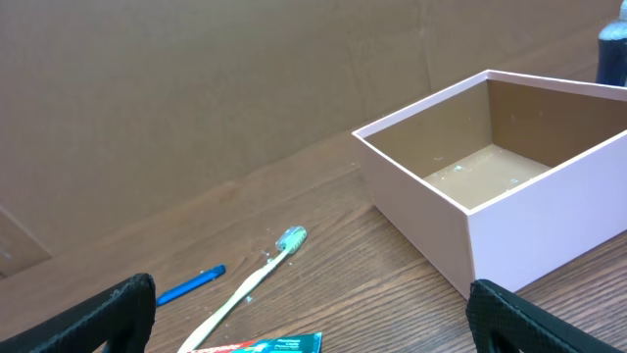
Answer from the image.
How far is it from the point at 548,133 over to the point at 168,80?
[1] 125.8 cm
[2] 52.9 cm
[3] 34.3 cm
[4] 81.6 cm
[2] 52.9 cm

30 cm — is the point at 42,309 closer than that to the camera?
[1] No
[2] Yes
[1] No

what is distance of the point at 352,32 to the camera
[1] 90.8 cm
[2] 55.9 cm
[2] 55.9 cm

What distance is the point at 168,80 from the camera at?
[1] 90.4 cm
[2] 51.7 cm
[2] 51.7 cm

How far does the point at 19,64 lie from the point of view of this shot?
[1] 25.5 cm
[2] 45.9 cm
[2] 45.9 cm

